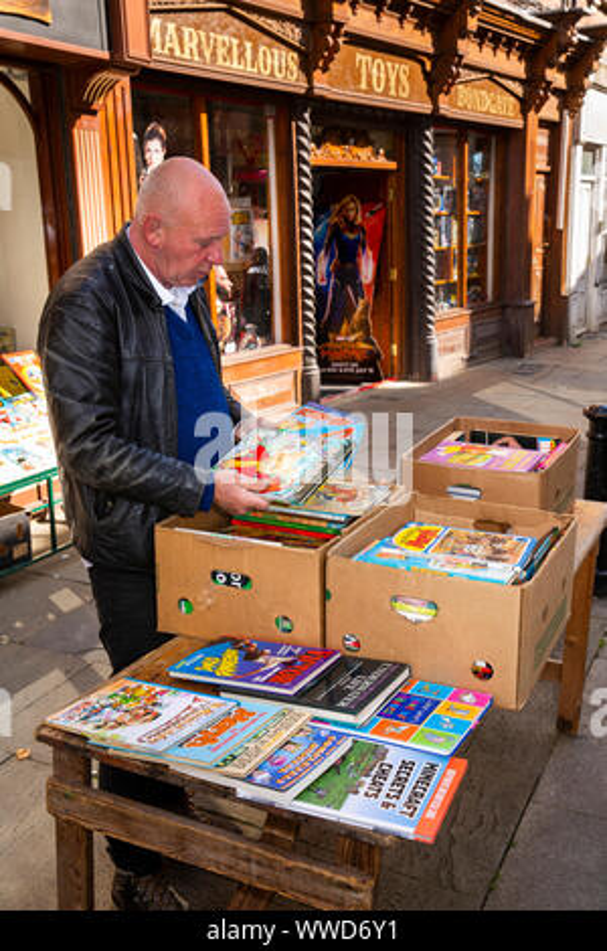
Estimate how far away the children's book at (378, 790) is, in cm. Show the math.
Opposite edges: (294, 798), (440, 828)
Actual size ≈ 29.8 cm
Size in pixels = √((440 - 294)² + (828 - 798)²) = 149 px
Focal length ≈ 890 px
Distance = focal length · actual size / size in pixels = 890 · 29.8 / 149 = 178.0 cm
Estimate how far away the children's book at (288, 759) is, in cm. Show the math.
Opposite edges: (253, 800), (337, 731)
Actual size ≈ 22.6 cm
Size in pixels = √((337 - 253)² + (800 - 731)²) = 109 px
Distance = focal length · actual size / size in pixels = 890 · 22.6 / 109 = 184.5 cm
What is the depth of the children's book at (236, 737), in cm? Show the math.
Opposite edges: (163, 757), (294, 711)
Actual size ≈ 30.5 cm
Size in pixels = √((294 - 163)² + (757 - 711)²) = 139 px
Distance = focal length · actual size / size in pixels = 890 · 30.5 / 139 = 195.3 cm
